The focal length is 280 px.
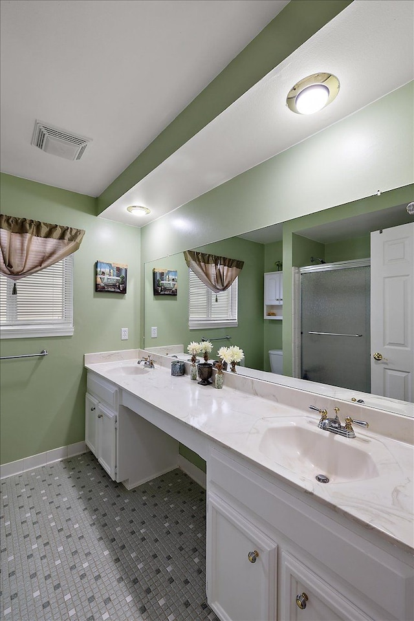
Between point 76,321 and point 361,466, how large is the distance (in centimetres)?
245

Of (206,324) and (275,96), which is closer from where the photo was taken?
(275,96)

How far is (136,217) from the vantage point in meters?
2.75

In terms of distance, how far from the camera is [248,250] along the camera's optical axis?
182cm

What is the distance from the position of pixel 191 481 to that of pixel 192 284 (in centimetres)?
160

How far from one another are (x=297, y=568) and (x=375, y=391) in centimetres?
74

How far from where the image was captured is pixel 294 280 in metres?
1.56

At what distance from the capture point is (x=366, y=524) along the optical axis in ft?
2.23

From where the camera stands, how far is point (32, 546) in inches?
64.0

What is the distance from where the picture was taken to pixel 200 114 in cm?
142

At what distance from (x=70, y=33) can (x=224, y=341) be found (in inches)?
68.2

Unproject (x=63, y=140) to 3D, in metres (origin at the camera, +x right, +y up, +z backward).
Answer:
(-0.93, 1.11, -1.83)

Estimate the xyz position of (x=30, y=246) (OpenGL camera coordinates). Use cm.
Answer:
(-146, 53, -233)

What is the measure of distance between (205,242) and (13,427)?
2.20 meters

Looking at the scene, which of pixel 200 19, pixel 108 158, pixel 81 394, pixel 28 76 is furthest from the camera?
pixel 81 394

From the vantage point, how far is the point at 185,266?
2.39m

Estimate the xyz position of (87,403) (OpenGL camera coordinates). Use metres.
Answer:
(-1.13, -0.88, -2.66)

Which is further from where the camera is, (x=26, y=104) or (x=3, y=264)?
(x=3, y=264)

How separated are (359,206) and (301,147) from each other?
0.49m

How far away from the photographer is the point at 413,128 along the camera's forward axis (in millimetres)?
1102

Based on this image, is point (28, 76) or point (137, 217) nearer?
point (28, 76)

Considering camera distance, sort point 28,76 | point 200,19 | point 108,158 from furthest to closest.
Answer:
point 108,158 > point 28,76 > point 200,19

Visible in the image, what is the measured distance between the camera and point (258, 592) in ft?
3.20
